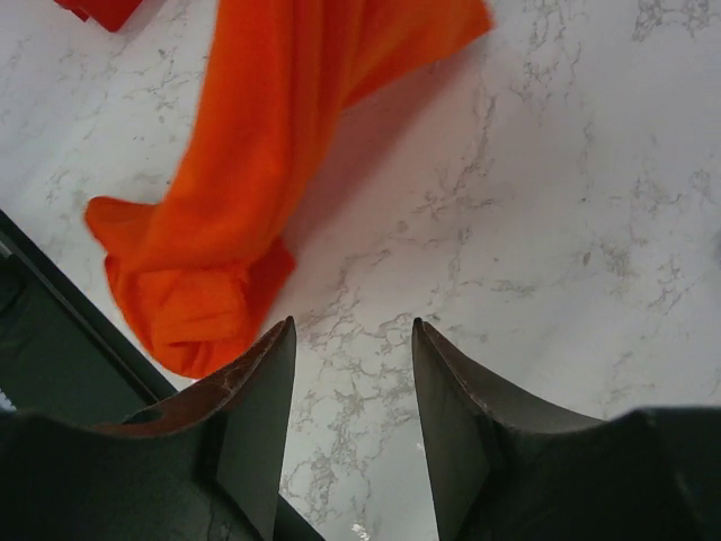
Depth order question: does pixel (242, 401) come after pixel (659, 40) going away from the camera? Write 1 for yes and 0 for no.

0

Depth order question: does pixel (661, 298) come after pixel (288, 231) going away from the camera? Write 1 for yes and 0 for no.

0

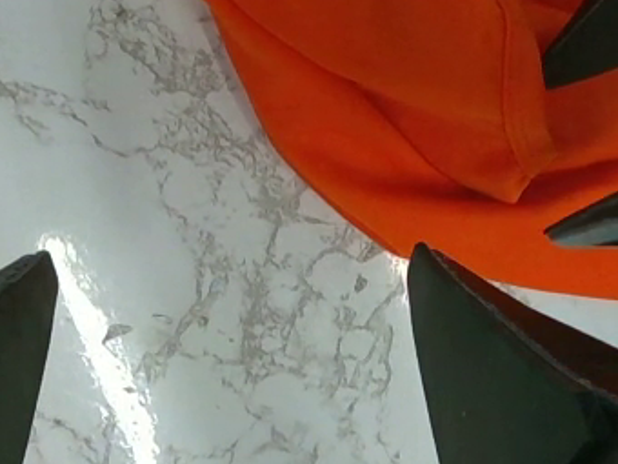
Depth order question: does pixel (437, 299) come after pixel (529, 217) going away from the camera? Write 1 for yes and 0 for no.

0

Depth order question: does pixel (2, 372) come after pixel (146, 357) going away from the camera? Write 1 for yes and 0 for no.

0

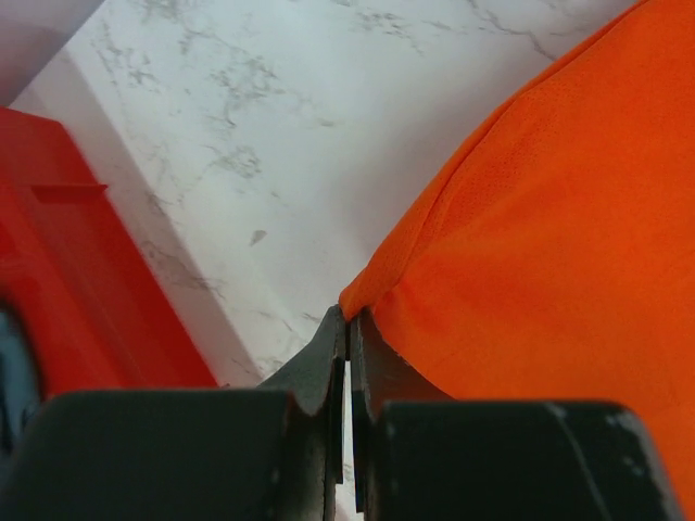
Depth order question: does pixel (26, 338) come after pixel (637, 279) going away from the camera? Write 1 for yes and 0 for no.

1

